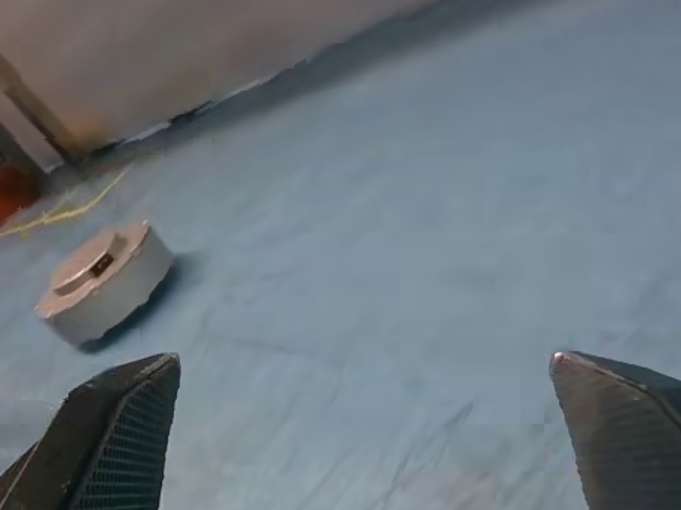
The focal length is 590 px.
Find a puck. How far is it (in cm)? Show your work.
Position in the image: (104, 280)
Opposite edges: (51, 325), (158, 238)
Size in the image = √((158 - 51)² + (325 - 238)²) = 138 px
Physical size ≈ 8.4 cm
Distance = focal length · physical size / size in the image = 590 · 8.4 / 138 = 35.9 cm
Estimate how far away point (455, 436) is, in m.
0.168
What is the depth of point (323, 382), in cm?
21.7
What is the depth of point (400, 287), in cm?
23.2
